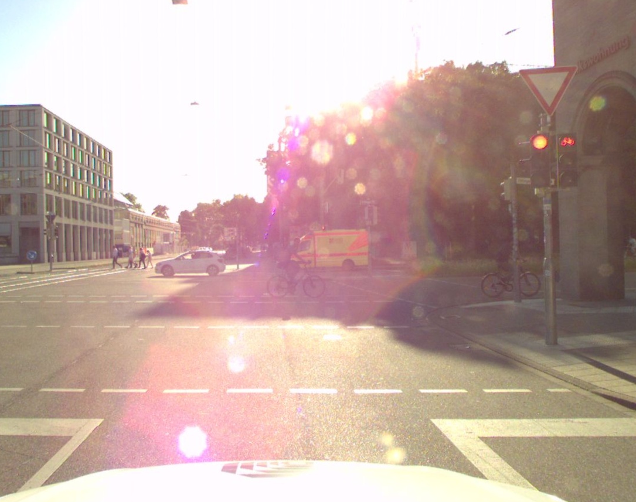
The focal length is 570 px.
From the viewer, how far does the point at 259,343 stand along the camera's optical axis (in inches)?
364

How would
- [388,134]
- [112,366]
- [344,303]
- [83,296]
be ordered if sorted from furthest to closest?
[388,134] > [83,296] > [344,303] > [112,366]

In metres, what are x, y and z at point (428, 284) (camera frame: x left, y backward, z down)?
(-3.88, -21.39, 1.23)

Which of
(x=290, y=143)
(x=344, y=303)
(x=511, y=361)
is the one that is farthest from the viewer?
(x=290, y=143)

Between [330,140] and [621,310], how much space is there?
35.2 m

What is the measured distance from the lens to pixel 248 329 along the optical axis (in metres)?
10.8

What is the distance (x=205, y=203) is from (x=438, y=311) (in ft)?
222

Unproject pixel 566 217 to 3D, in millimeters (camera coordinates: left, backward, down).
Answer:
(-6034, -14824, -836)

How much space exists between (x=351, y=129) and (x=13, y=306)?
33544mm

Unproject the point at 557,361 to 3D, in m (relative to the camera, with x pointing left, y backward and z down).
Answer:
(-3.10, -7.90, 1.43)

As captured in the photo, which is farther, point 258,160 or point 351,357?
point 258,160

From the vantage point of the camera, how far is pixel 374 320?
12.4m

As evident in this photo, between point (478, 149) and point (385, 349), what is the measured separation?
42.2 metres

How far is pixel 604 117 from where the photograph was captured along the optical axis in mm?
14029

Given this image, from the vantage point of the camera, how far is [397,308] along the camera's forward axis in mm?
14642

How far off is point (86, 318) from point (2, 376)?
230 inches

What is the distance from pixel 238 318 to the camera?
12.4 m

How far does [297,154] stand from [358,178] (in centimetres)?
1213

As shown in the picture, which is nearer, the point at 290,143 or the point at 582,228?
the point at 582,228

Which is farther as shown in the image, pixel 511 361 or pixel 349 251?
pixel 349 251

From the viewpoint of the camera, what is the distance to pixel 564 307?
13.0 m

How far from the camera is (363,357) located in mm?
8312

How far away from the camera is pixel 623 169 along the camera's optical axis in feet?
47.7
